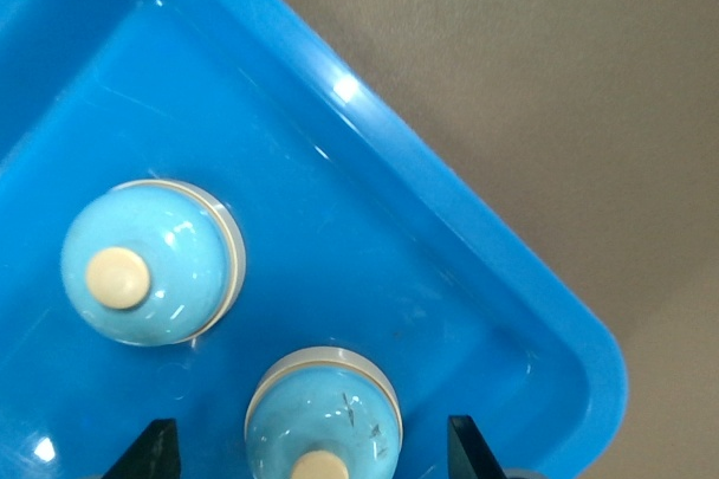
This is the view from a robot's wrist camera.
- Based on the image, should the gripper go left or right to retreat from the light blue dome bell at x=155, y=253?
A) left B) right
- B
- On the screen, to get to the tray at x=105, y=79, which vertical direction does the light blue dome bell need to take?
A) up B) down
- A
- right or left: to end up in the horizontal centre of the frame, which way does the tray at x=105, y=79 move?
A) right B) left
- A
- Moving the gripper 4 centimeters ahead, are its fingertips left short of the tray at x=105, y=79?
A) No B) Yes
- A
